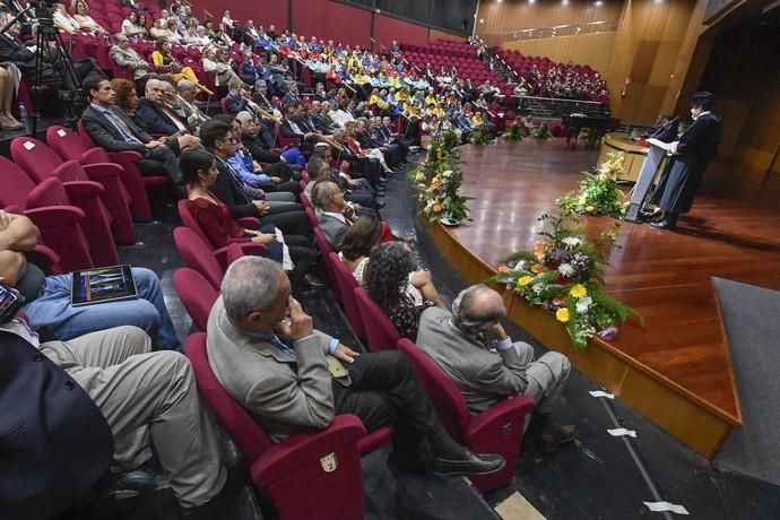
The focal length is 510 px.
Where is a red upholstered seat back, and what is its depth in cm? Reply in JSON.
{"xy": [225, 403], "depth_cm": 166.7}
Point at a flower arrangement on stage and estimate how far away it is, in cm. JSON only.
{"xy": [568, 279], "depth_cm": 357.5}
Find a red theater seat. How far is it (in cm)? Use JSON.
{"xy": [470, 426], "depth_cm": 214.7}
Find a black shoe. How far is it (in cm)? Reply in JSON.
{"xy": [468, 465], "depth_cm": 213.5}
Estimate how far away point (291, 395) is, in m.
1.682
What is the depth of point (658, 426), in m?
2.937
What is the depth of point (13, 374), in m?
1.501
